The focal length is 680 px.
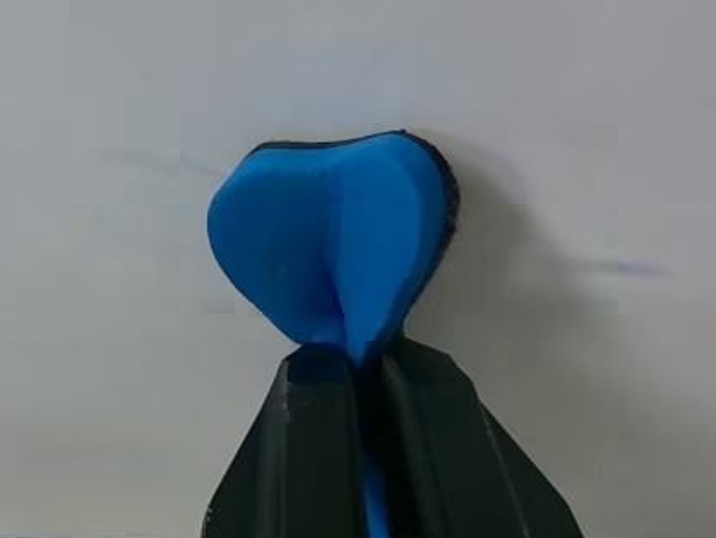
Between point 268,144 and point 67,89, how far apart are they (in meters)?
0.030

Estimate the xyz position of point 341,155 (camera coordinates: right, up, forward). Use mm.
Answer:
(-2, 15, 92)

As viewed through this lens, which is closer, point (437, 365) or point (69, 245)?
point (437, 365)

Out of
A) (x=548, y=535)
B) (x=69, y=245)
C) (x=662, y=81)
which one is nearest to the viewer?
(x=548, y=535)

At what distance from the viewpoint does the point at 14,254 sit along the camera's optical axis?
11.1cm

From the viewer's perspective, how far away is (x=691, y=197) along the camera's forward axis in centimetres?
9.8

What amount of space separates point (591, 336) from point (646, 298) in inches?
0.40

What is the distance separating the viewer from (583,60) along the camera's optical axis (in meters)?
0.088

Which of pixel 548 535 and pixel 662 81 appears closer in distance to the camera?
pixel 548 535

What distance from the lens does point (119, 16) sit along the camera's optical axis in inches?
3.44

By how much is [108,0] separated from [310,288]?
1.86 inches

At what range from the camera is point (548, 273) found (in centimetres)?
10.6

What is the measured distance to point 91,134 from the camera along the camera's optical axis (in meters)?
0.098

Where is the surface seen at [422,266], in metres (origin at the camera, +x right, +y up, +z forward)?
(0.008, 0.000, 0.090)

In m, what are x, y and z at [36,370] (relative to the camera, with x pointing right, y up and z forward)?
(-0.064, -0.020, 0.128)

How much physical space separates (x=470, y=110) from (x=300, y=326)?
1.49 inches

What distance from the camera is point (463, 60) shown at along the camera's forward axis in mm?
89

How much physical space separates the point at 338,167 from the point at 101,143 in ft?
0.122

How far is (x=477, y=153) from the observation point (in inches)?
3.79

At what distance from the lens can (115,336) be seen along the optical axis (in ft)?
0.397

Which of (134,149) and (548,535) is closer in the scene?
(548,535)

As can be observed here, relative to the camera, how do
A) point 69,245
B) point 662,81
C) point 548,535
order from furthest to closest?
1. point 69,245
2. point 662,81
3. point 548,535
